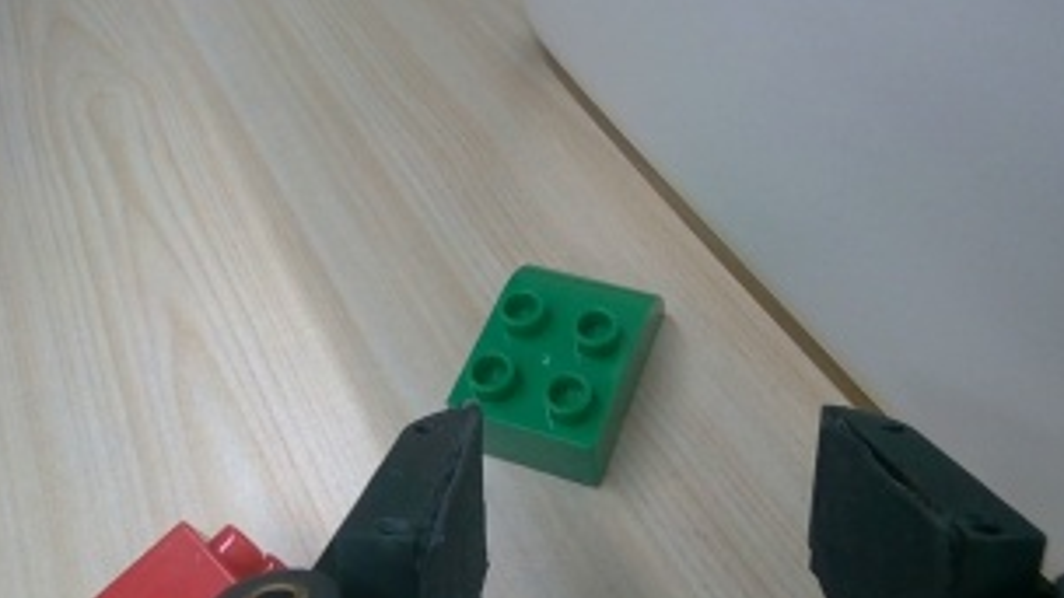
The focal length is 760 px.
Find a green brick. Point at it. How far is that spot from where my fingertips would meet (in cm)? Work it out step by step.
Where the fingertips would meet: pixel (642, 470), depth ≈ 11.2 cm
Green brick: pixel (554, 361), depth ≈ 15.4 cm
Ahead = object depth - fingertip depth = 15.4 - 11.2 = 4.2 cm
Right of the fingertips ≈ -1.4 cm
Down from the fingertips ≈ -1.9 cm
Distance = sqrt(ahead^2 + right^2 + down^2) = sqrt(4.2^2 + (-1.4)^2 + (-1.9)^2) = 4.8 cm
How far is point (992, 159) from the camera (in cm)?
9.8
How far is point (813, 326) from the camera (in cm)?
15.8
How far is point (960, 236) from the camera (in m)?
0.109
